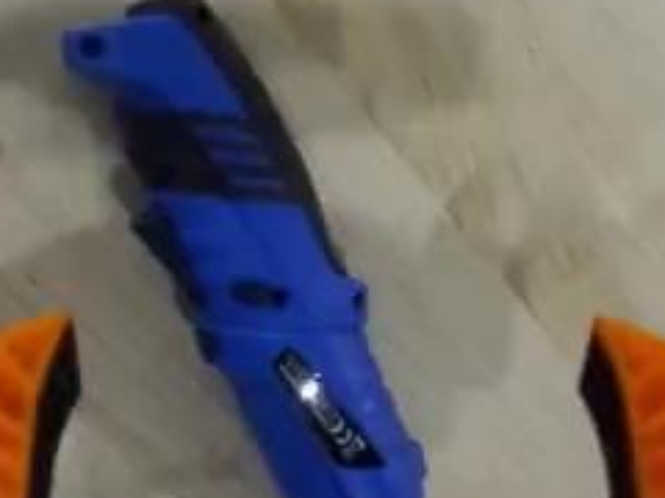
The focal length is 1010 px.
point <211, 391> distance from viewpoint (centimetres): 34.3
point <480, 485> z distance from camera (centimetres): 38.2
point <259, 51> observed depth (centimetres): 32.7
point <519, 363> distance to camera (centimetres): 37.7
